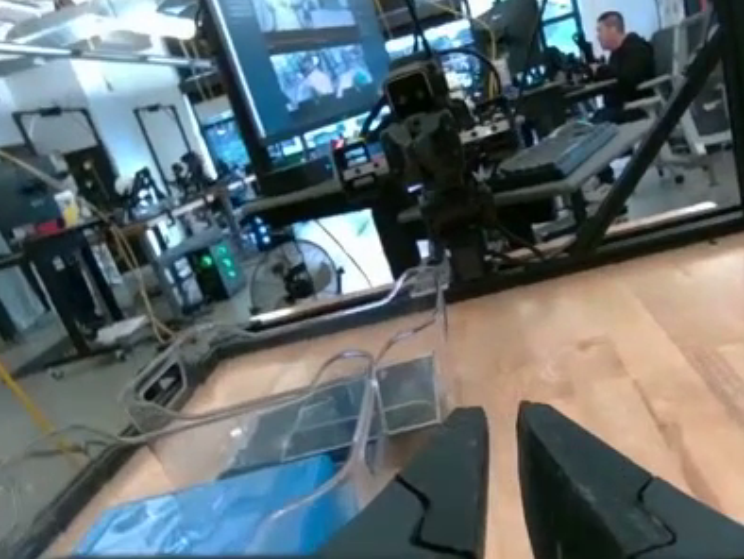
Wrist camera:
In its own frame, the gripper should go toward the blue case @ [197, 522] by 7 in left and 8 in down.
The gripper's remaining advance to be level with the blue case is 9 in.
